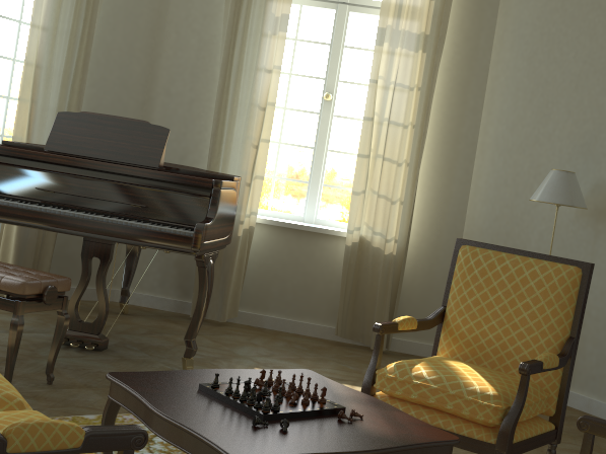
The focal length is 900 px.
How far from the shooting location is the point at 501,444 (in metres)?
3.39

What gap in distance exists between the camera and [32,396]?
449 centimetres

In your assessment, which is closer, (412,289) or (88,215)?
(88,215)

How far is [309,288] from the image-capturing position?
7160mm

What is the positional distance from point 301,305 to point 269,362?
47.5 inches

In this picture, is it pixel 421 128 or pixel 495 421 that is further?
pixel 421 128

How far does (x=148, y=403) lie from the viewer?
289 centimetres

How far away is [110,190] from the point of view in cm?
535

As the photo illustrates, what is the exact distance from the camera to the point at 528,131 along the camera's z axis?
651 cm

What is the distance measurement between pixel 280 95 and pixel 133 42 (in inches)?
49.5

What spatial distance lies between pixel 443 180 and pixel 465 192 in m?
0.19

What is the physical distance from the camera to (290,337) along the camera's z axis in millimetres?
6971

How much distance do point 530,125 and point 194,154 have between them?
2.66 metres

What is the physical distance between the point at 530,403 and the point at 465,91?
3768 millimetres

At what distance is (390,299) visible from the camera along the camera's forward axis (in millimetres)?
6844

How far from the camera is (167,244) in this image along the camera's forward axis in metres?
5.08

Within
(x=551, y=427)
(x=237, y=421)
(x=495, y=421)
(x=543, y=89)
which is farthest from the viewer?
(x=543, y=89)

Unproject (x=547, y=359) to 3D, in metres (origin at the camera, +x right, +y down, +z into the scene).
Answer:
(0.96, 0.52, 3.52)

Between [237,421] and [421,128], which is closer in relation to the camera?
[237,421]

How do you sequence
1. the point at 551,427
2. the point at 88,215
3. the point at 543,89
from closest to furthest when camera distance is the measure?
the point at 551,427 → the point at 88,215 → the point at 543,89

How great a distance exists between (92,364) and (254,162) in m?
2.23

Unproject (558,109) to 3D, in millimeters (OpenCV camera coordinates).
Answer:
(1823, -834, 6298)

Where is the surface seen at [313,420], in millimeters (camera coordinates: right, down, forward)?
(35, 627, 2969)
